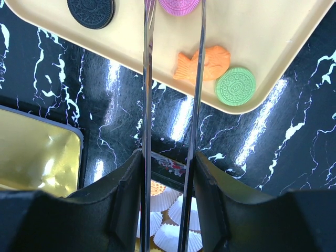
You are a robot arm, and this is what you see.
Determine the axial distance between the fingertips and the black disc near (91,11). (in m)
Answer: approx. 0.146 m
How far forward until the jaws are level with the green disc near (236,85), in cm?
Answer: approx. 10.4 cm
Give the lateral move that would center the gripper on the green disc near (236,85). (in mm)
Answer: 77 mm right
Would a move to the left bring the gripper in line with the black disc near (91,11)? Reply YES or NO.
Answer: YES
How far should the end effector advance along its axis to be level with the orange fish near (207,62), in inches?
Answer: approx. 4.3 in
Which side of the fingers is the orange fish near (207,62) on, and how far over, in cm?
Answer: 4.1 cm right
